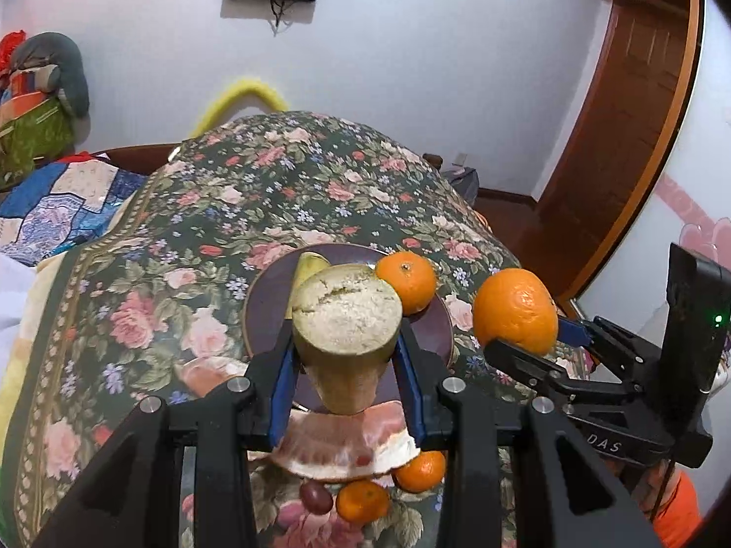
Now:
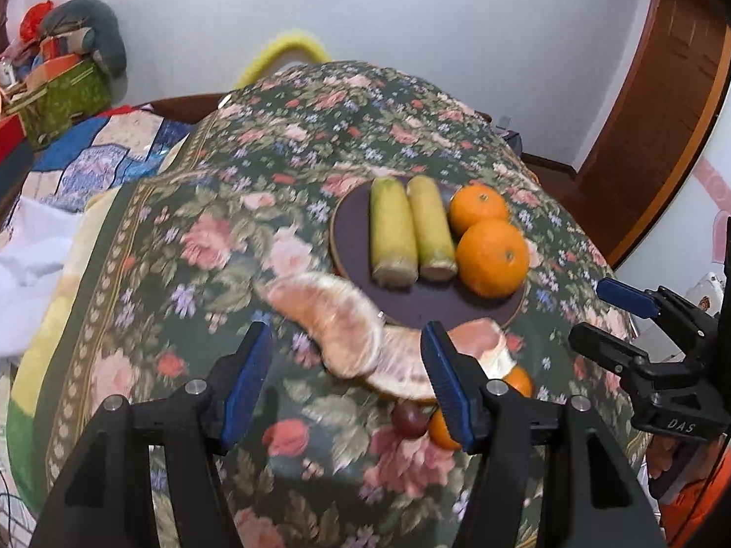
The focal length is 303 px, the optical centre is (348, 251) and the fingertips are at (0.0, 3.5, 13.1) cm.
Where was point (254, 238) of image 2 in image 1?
[175, 318]
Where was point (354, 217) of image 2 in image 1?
[274, 290]
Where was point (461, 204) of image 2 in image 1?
[382, 275]
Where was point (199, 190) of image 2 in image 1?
[129, 265]
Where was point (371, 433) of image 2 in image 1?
[279, 506]
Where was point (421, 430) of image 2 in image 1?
[326, 506]
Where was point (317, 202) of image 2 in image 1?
[236, 278]
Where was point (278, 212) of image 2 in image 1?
[198, 291]
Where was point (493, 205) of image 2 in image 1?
[416, 273]
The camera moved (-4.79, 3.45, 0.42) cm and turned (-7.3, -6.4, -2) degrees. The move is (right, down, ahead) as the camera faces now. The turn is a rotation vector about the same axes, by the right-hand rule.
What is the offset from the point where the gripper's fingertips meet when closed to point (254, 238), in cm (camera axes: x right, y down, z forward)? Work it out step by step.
Same point in image 1: (175, 318)
Lens distortion: too large to triangulate
Depth by eye ≈ 24.7 cm
Right of the camera ≈ -7.9 cm
Down from the camera ≈ -1.0 cm
Offset = (right, down, depth) - fingertips = (-7.9, -1.0, 24.7) - (0.0, 3.5, 13.1) = (-7.9, -4.5, 11.6) cm
Between the fingers? no
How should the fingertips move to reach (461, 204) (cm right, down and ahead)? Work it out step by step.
Same point in image 1: (382, 275)
Lens distortion: too large to triangulate
Depth by eye ≈ 27.7 cm
Right of the camera ≈ 11.0 cm
Down from the camera ≈ -4.5 cm
Offset = (right, down, depth) - fingertips = (11.0, -4.5, 27.7) - (0.0, 3.5, 13.1) = (11.0, -8.0, 14.6) cm
Between the fingers? no
